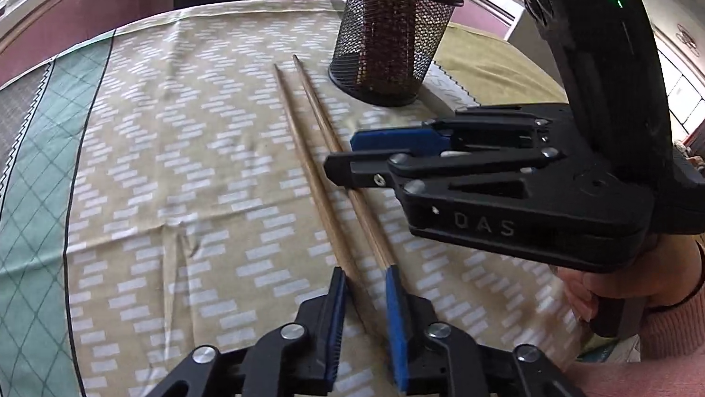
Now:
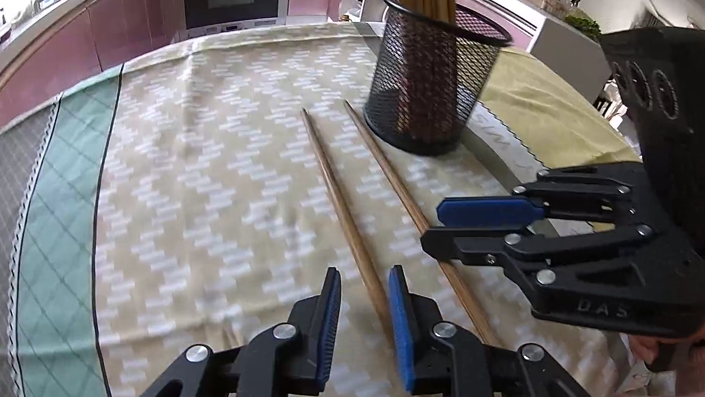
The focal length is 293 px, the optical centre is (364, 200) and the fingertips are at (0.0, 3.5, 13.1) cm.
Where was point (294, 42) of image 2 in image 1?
[273, 13]
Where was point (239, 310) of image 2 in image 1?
[195, 217]
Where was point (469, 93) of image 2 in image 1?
[425, 52]
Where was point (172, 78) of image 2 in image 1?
[159, 40]
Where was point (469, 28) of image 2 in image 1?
out of view
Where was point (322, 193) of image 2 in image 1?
[282, 127]
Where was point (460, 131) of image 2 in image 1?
[417, 88]
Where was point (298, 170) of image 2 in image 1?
[262, 110]
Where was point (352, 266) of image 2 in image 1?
[301, 185]
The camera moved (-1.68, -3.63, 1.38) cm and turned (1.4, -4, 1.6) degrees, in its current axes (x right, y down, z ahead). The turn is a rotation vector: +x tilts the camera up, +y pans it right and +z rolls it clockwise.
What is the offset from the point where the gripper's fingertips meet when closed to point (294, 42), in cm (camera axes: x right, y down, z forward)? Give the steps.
In image 1: (273, 13)
Lens distortion: too large to triangulate
Depth ≈ 26.9 cm
Right of the camera ≈ -7.4 cm
Down from the camera ≈ -16.6 cm
Offset = (right, down, depth) - fingertips = (-7.4, -16.6, 26.9) - (0.0, 3.5, 13.1) = (-7.4, -20.1, 13.8) cm
Between the fingers? no
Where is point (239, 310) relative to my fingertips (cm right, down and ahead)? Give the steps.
In image 1: (195, 217)
Lens distortion: too large to triangulate
Depth ≈ 11.8 cm
Right of the camera ≈ -5.7 cm
Down from the camera ≈ 5.0 cm
Offset = (right, down, depth) - fingertips = (-5.7, 5.0, 11.8) - (0.0, 3.5, 13.1) = (-5.7, 1.5, -1.3) cm
Between the fingers? no
